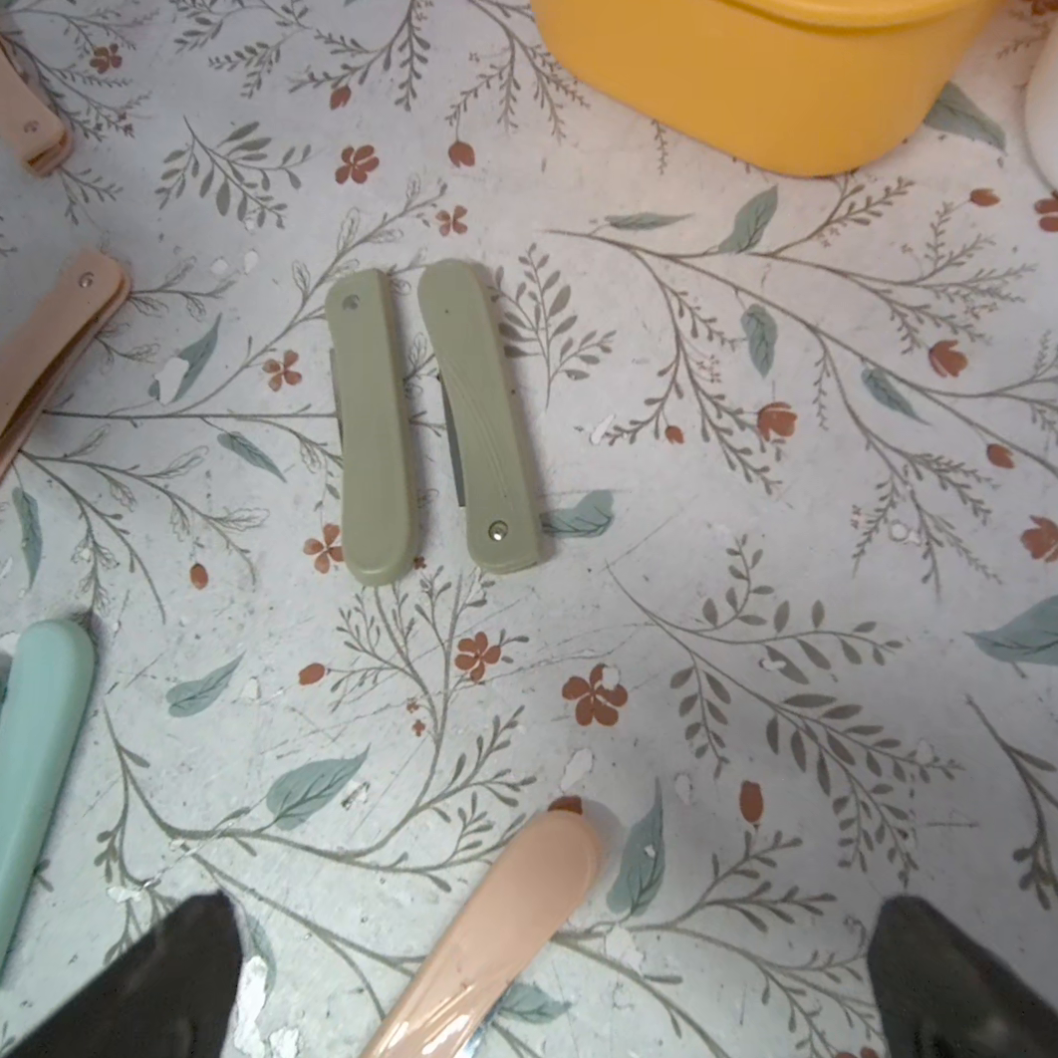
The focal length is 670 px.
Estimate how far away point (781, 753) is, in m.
0.184
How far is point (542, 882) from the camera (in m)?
0.172
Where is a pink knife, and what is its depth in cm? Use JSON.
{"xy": [467, 985], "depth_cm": 16.9}
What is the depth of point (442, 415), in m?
0.223
